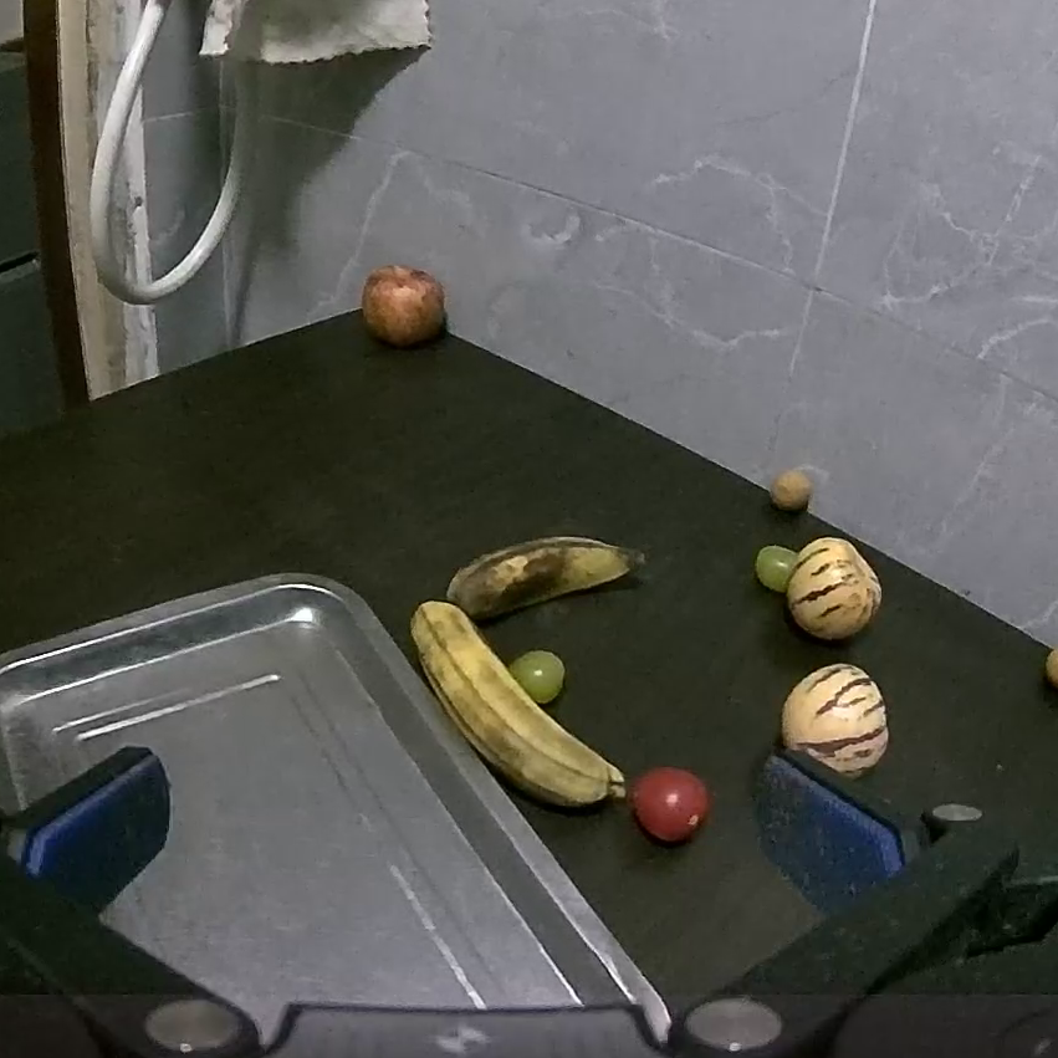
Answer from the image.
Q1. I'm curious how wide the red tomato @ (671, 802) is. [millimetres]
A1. 31 millimetres

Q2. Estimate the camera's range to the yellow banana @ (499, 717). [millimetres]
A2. 375 millimetres

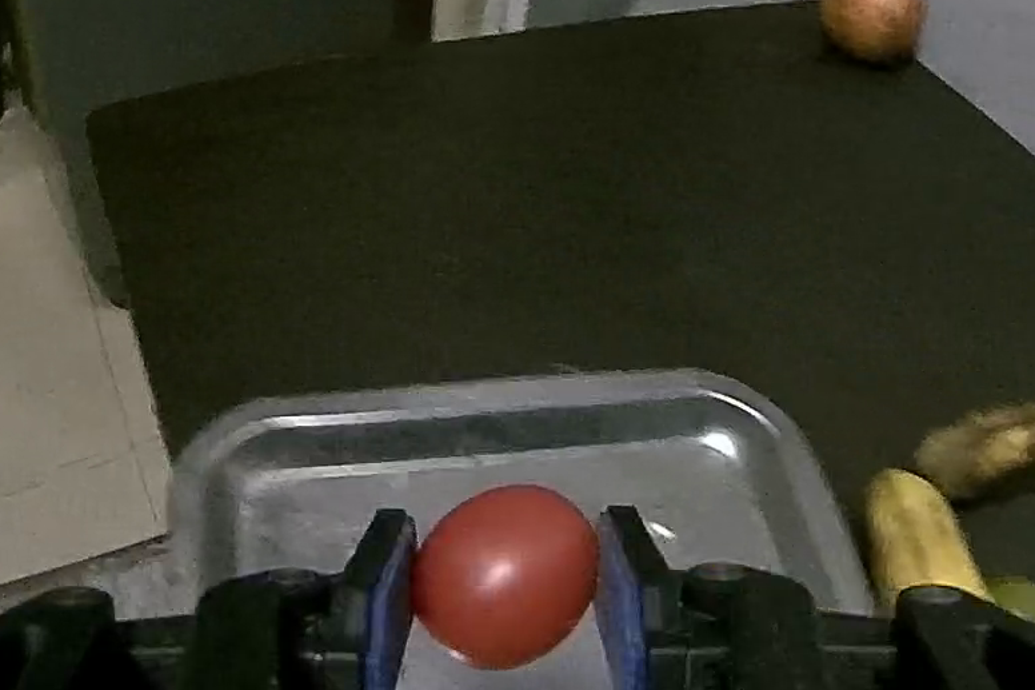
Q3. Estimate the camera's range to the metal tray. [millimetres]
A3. 304 millimetres

